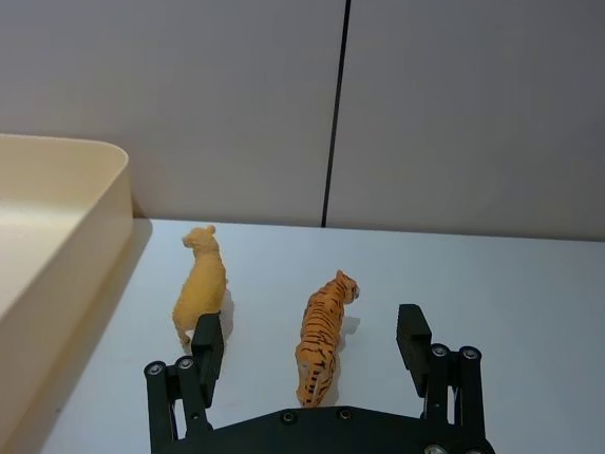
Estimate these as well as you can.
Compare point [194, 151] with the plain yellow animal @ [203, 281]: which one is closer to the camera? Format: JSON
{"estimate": "plain yellow animal @ [203, 281]"}
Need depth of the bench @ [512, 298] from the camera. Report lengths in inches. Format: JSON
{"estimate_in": 14.5}
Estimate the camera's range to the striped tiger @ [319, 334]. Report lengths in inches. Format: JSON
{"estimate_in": 9.7}
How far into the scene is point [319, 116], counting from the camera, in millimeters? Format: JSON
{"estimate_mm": 377}
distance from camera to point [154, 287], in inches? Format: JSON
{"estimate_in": 13.4}
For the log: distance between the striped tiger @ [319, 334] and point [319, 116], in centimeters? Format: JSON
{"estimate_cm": 21.0}
